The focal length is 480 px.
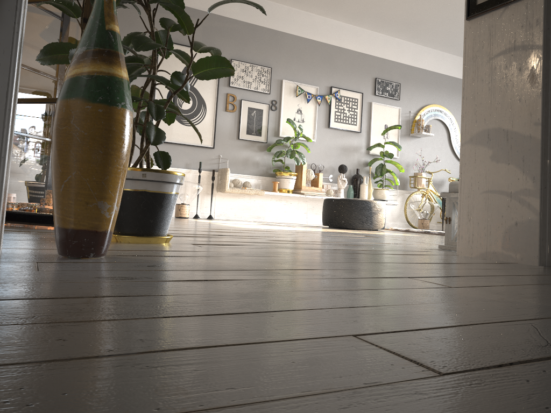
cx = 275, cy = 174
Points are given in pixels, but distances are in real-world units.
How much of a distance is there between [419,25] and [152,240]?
6239mm

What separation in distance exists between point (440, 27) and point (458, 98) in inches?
62.9

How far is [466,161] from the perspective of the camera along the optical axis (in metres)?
2.34

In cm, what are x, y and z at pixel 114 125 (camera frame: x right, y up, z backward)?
(-44, 13, -130)

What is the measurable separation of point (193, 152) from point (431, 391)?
18.3 feet

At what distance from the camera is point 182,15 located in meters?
1.96

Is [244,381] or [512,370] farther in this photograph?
[512,370]

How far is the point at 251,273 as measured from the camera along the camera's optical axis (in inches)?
47.7

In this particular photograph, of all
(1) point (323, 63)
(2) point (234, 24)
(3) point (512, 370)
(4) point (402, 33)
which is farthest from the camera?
(4) point (402, 33)

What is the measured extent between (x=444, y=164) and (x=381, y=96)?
169 cm

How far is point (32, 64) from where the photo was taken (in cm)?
253

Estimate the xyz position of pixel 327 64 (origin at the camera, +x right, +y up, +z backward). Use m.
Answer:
(0.76, 1.59, -6.91)

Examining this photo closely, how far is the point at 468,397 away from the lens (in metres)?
0.45

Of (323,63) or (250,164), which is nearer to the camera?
(250,164)

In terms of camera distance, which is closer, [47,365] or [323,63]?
[47,365]

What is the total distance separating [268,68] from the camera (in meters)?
6.42

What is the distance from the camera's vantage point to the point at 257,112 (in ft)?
20.7

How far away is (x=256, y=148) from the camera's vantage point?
20.7 feet

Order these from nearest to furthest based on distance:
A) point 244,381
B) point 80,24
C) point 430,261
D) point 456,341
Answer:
point 244,381, point 456,341, point 430,261, point 80,24

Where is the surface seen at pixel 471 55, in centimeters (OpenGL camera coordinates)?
(98, 59, -237)

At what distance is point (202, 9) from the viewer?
6.03m

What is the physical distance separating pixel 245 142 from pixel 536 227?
14.9 feet

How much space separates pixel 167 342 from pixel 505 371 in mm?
390
